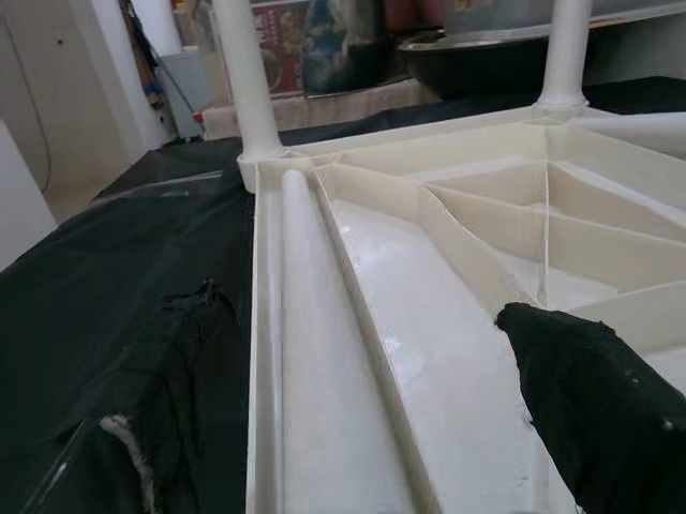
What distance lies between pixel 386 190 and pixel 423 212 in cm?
4.6

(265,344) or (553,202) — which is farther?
(553,202)

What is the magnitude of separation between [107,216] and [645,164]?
475mm

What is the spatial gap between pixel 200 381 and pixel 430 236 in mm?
231

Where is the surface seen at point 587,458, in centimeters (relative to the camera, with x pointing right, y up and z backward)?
(4.1, -3.3, -7.1)

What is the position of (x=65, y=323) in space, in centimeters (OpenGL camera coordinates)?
(-17.4, -4.1, -27.2)

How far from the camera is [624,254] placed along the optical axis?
0.714 ft

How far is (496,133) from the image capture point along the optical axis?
417 mm

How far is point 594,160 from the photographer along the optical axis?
0.360m

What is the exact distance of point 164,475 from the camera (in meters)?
0.067

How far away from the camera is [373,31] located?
96.4 cm

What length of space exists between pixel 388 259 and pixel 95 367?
0.576 feet

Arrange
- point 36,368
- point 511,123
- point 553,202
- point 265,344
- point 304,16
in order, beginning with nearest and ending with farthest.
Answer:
point 265,344 → point 36,368 → point 553,202 → point 511,123 → point 304,16

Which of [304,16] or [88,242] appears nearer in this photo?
[88,242]

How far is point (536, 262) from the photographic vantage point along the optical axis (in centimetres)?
25.1

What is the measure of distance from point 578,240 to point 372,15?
2.940ft

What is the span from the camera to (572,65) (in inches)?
17.21

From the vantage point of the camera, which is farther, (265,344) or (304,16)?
(304,16)

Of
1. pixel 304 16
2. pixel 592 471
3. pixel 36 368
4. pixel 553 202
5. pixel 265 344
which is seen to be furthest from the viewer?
pixel 304 16

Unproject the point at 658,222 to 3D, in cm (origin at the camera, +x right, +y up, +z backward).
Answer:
(17.9, 2.1, -24.3)

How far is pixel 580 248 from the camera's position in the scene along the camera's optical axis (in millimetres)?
233

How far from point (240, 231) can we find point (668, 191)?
0.314m

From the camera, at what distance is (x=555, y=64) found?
1.460 ft
